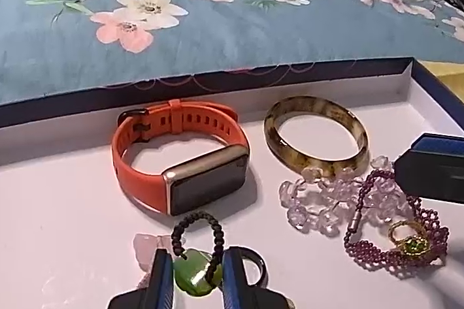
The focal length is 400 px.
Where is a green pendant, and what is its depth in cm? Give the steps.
Pixel: (189, 269)
Opposite edges: (181, 257), (212, 290)
Size in the image = sqrt((212 - 181)^2 + (290 - 257)^2) = 45 px
Actual size: about 1.4 cm
Depth = focal length * actual size / size in the image = 400 * 1.4 / 45 = 12.4 cm
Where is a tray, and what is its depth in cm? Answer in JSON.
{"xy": [33, 228], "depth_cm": 17.1}
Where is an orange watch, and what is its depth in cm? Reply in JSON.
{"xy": [199, 181], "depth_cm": 17.4}
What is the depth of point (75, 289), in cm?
15.2
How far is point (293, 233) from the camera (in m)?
0.18
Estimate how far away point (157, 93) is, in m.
0.21
